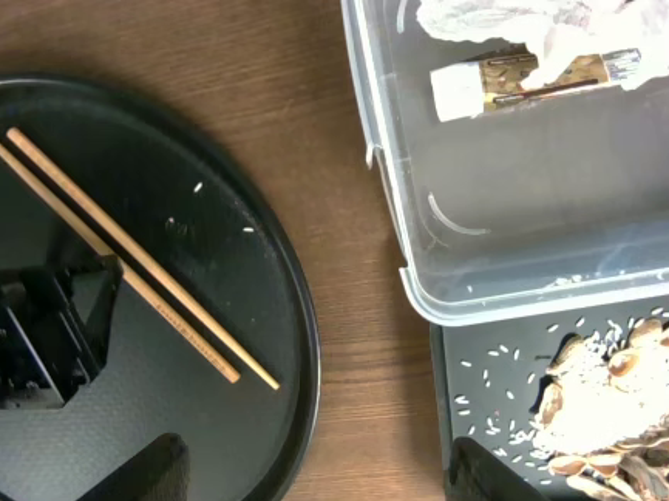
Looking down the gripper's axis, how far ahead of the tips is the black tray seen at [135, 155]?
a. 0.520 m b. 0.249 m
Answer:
b.
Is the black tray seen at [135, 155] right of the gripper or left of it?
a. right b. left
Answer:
b.
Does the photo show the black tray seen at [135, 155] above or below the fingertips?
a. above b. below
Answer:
a.
